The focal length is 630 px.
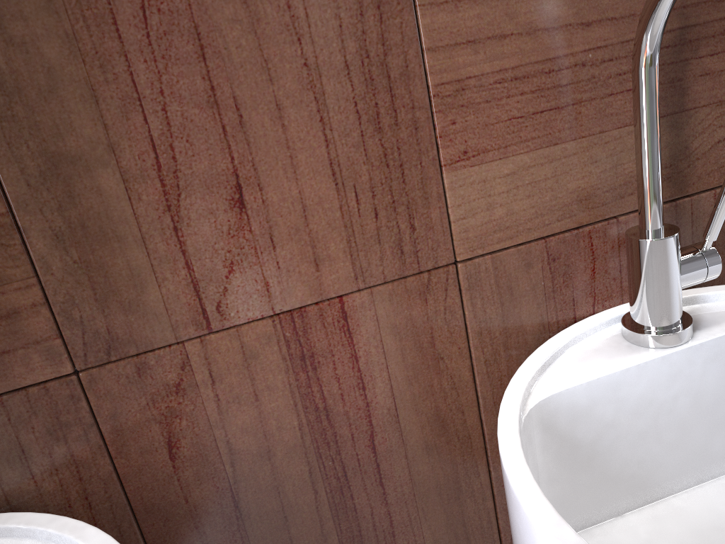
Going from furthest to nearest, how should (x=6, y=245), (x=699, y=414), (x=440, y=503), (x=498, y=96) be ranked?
1. (x=440, y=503)
2. (x=699, y=414)
3. (x=498, y=96)
4. (x=6, y=245)

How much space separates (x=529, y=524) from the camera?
38 centimetres

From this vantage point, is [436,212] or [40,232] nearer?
[40,232]

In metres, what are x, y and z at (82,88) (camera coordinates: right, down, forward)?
(-0.19, -0.12, 0.43)

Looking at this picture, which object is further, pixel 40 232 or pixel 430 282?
pixel 430 282

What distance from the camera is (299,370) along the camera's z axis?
53 cm

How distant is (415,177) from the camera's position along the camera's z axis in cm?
50

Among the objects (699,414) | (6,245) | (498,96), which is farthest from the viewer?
(699,414)

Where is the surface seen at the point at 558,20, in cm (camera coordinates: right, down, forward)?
(16, -20, 50)

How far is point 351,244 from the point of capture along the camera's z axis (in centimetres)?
51

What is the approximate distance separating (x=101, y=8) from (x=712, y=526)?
61cm

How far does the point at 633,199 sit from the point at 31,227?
49cm

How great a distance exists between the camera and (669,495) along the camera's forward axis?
56 centimetres

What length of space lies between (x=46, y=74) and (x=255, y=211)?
0.55 feet

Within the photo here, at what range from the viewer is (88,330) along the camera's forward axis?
1.55 feet

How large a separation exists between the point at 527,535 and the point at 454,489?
0.73 ft

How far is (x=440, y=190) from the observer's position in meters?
0.51

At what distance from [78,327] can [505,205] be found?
35cm

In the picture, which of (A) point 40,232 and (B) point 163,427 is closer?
(A) point 40,232

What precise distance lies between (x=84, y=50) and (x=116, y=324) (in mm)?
196

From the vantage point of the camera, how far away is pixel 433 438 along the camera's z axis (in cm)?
58

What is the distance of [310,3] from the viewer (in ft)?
1.47

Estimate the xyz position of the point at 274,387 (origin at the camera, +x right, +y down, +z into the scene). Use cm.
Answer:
(-7, 10, 53)
